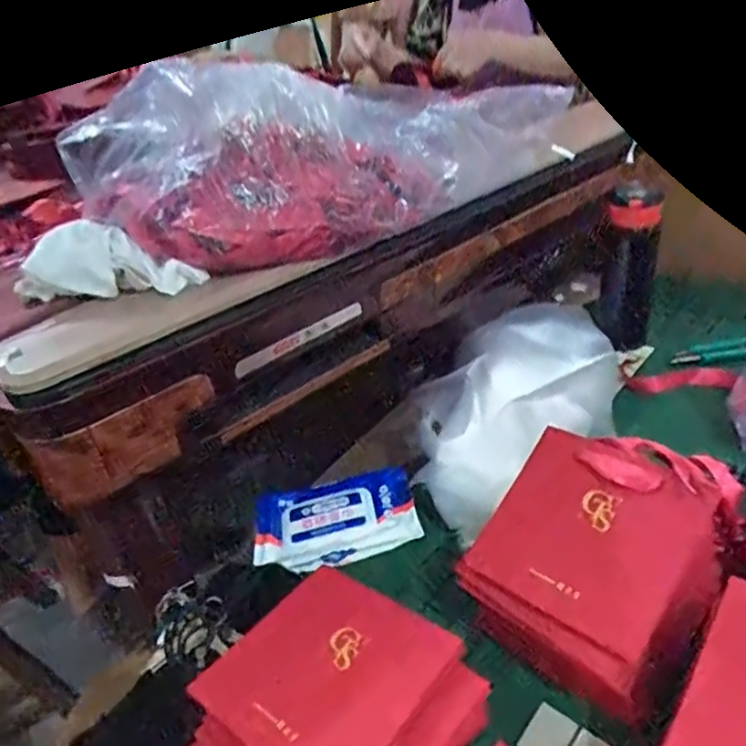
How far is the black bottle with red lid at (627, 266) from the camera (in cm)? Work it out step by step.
Edge pixels: (637, 182), (615, 349)
Actual size ≈ 21.9 cm
Size in pixels = √((637 - 615)² + (349 - 182)²) = 168 px
Focal length ≈ 600 px
Distance from the camera = focal length · actual size / size in pixels = 600 · 21.9 / 168 = 78.2 cm
